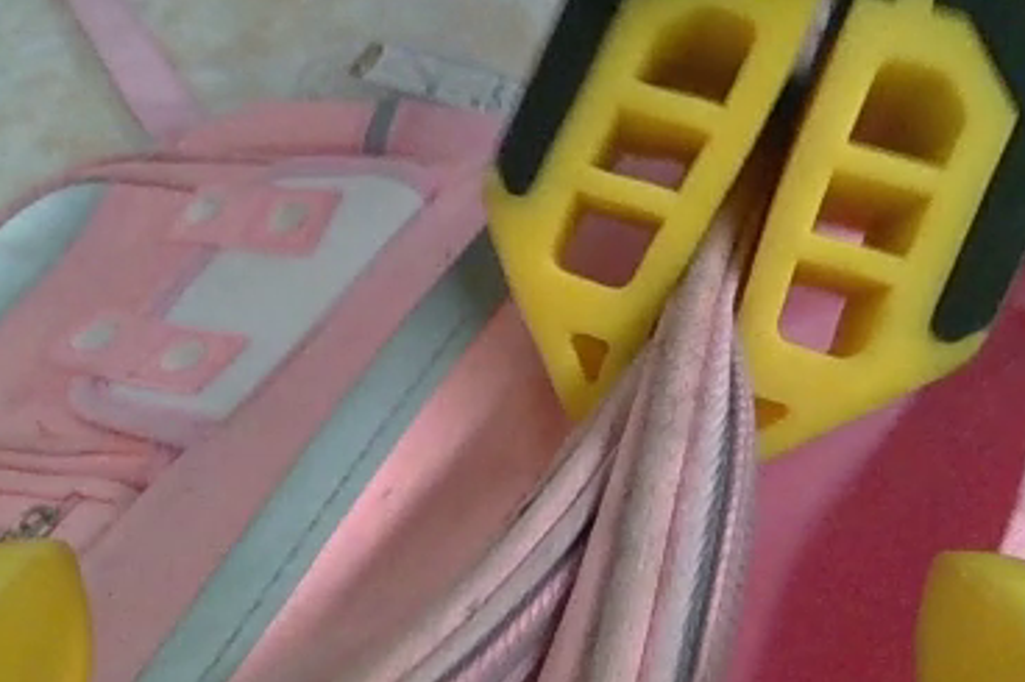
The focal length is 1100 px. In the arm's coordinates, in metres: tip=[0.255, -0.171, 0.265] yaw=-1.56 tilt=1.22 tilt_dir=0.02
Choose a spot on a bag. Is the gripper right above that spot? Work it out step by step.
Bag: pixel (263, 338)
Where the gripper would land: (505, 670)
Gap right in the picture ≈ -0.068 m
Gap up in the picture ≈ 0.135 m
Picture right, in the arm's axes = (cos(yaw), sin(yaw)) = (cos(-1.56), sin(-1.56)) = (0.011, -1.000)
Picture up, in the arm's axes = (-sin(yaw), cos(yaw)) = (1.000, 0.011)
Move = gap right × picture right + gap up × picture up = -0.068 × (0.011, -1.000) + 0.135 × (1.000, 0.011) = (0.134, 0.069) m
Goal = tip + move = (0.255, -0.171) + (0.134, 0.069) = (0.389, -0.102) m
Length of the move = √(0.134² + 0.069²) = 0.151 m
Lined up (within 0.02 m)? 0.151 ≥ 0.02, so no
